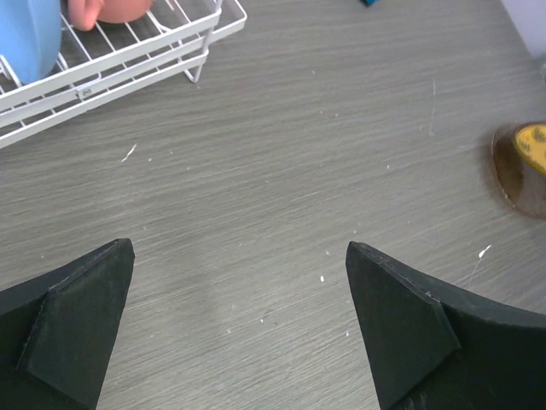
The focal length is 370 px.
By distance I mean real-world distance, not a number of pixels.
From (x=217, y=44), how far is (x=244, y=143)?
0.132 meters

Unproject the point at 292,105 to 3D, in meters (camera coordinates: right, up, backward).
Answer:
(0.022, 0.121, -0.453)

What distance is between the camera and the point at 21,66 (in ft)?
0.833

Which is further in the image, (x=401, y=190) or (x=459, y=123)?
(x=459, y=123)

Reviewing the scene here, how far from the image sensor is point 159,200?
36.3 cm

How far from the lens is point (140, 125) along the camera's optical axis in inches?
14.90

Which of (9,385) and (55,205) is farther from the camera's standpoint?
(55,205)

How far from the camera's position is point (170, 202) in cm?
36.7

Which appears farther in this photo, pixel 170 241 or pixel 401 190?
pixel 401 190

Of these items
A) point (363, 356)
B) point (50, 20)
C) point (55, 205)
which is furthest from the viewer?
point (363, 356)

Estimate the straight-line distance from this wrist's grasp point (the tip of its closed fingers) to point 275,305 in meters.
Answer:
0.241

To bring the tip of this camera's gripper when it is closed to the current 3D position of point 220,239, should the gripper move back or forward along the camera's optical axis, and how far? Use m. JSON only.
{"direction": "forward", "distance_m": 0.225}

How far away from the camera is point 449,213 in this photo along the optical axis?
489 mm

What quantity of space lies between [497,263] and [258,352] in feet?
1.108

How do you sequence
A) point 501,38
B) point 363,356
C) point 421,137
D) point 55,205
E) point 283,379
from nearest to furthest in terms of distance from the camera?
1. point 55,205
2. point 283,379
3. point 363,356
4. point 421,137
5. point 501,38

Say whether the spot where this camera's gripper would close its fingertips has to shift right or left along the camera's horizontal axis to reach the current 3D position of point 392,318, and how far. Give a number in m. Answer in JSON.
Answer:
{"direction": "right", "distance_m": 0.049}

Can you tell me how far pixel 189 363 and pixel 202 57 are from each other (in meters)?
0.296

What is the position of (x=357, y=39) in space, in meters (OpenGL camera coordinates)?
(0.116, 0.230, -0.522)

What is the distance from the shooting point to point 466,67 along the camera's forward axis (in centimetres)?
58.5

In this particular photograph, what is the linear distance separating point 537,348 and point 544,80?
0.750 meters

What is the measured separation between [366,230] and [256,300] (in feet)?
0.516

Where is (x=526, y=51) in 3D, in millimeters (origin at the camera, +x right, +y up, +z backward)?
(426, 258, -650)

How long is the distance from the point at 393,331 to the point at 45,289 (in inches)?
3.69

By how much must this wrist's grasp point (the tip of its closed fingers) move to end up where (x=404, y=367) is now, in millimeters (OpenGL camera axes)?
(50, -24, 49)

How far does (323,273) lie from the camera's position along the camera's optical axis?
0.403 meters

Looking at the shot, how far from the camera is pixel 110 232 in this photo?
13.32 inches

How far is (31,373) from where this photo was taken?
0.076m
